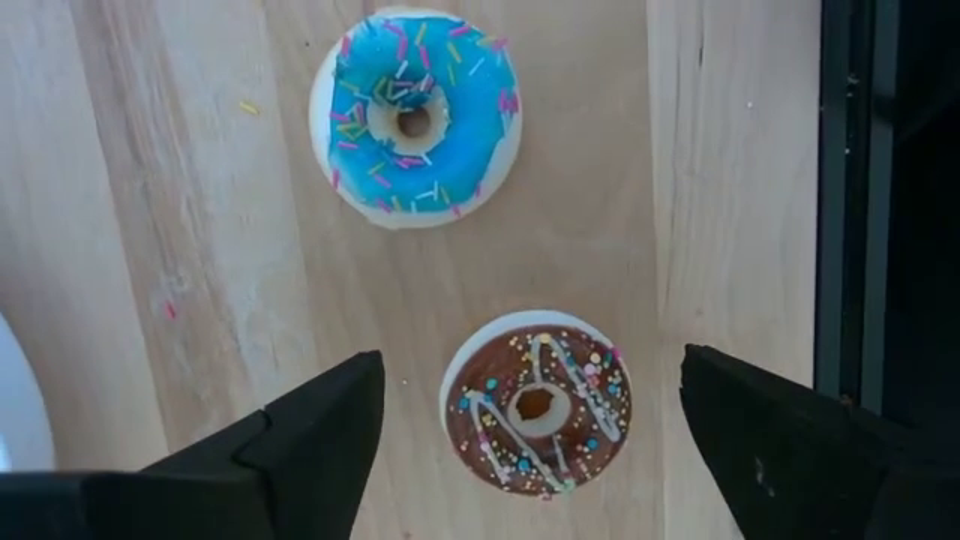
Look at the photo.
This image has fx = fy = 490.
After mirroring the image top-to-bottom, which would appear higher, the blue tiny donut at column 414, row 98 or the brown donut at column 534, row 429?
Answer: The brown donut
To drag a selection box from the center of the brown donut at column 534, row 429 to the center of the blue tiny donut at column 414, row 98 in top-origin pixel coordinates, would the y displacement be negative or positive?
Answer: Negative
